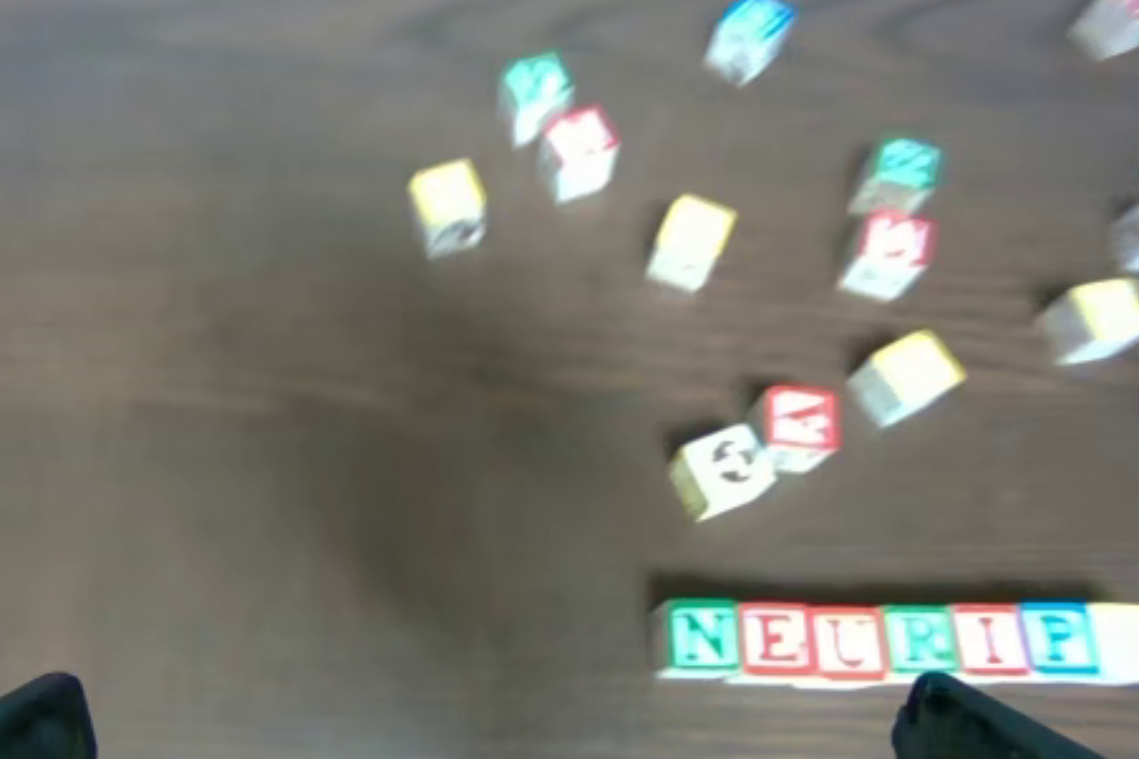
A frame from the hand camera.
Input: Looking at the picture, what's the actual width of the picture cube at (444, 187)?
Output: 4 cm or so.
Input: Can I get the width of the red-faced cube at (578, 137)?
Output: Approximately 4 cm.
